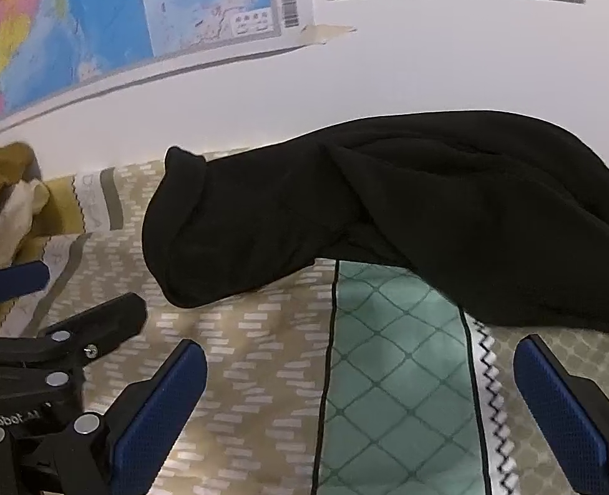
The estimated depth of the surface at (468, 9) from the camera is 28.9 centimeters.
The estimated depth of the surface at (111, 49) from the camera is 33.4 centimeters.
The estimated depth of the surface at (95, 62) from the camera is 34.3 centimeters.
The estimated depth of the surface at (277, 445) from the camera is 16.2 centimeters.
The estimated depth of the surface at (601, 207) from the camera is 26.7 centimeters.
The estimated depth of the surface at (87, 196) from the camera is 42.6 centimeters.
